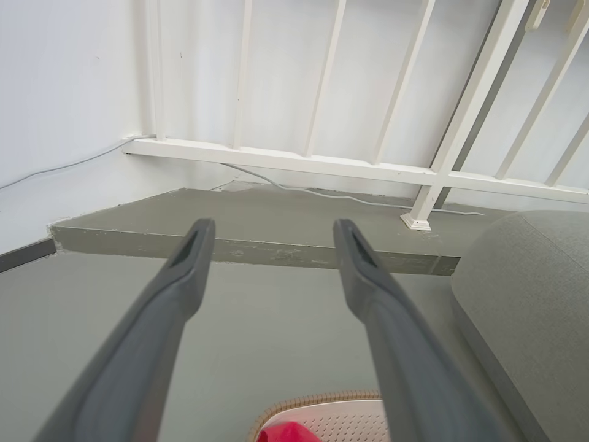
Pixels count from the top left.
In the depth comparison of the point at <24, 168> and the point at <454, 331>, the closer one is the point at <24, 168>.
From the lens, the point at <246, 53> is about 64 cm away.
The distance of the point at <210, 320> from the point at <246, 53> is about 58 cm.
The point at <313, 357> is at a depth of 60 cm.
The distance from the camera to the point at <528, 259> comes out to 53 cm.
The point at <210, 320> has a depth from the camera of 62 cm.
